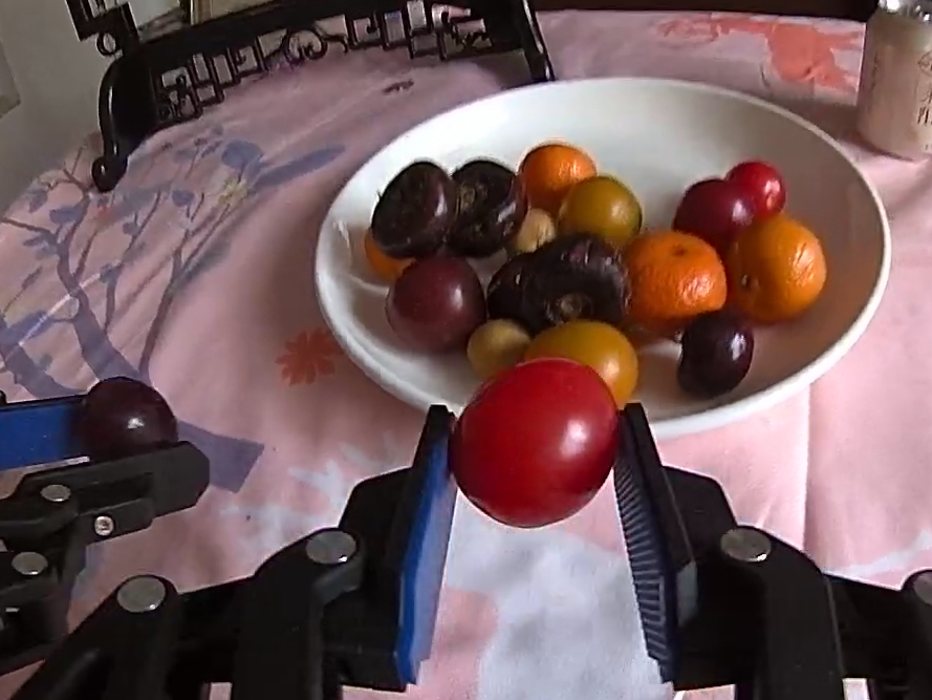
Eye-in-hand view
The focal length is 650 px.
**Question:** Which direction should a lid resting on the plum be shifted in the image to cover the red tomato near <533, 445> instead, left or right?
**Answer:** Right

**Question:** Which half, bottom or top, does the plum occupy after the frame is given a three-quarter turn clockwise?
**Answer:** Bottom

